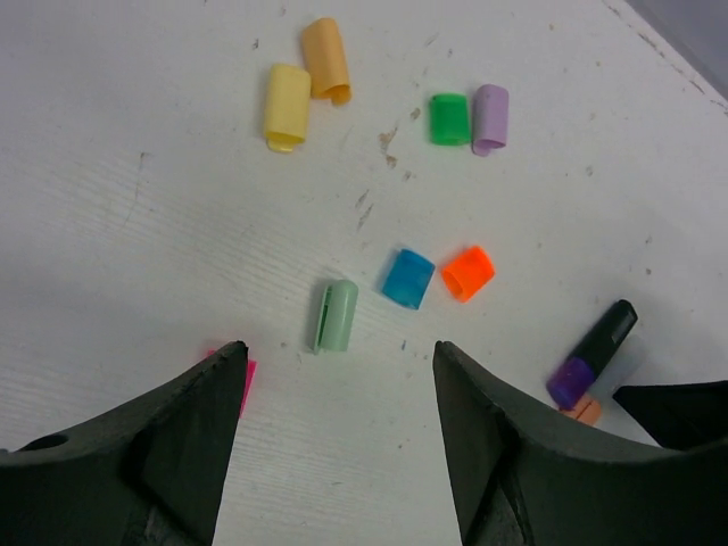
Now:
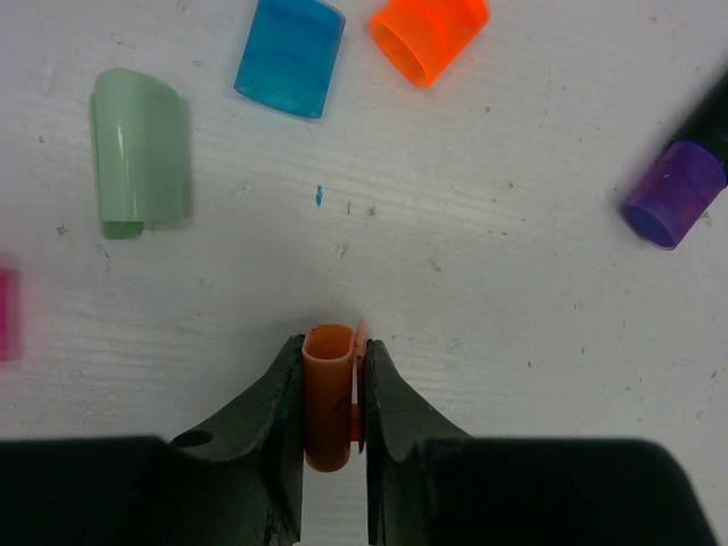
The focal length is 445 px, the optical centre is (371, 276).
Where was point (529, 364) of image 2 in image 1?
hidden
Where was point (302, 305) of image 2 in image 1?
[384, 401]
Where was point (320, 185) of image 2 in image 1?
[405, 340]
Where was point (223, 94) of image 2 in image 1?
[371, 289]
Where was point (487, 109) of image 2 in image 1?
[484, 314]
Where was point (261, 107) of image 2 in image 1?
[386, 298]
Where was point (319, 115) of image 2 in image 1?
[416, 307]
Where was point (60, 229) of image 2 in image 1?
[282, 344]
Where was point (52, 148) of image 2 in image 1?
[290, 303]
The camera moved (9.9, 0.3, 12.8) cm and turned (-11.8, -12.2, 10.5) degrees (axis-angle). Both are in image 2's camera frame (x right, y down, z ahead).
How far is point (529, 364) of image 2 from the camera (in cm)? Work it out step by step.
Match in image 1: hidden, so can't triangulate
Depth ~ 17.1 cm
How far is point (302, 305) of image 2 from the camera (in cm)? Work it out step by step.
Match in image 1: (384, 401)
Lens distortion: small
Without the rotation = (384, 401) rotated by (11.8, 12.2, -10.5) degrees = (493, 296)
Parallax in x = 493 - 302 = 191 px
Pixels from centre = 493 - 371 = 122 px
Depth = (focal length * move right - pixels from centre * move ahead) / parallax = (445 * 9.9 - 122 * 12.8) / 191 = (4405.5 - 1561.6) / 191 = 2843.9 / 191 = 14.9 cm
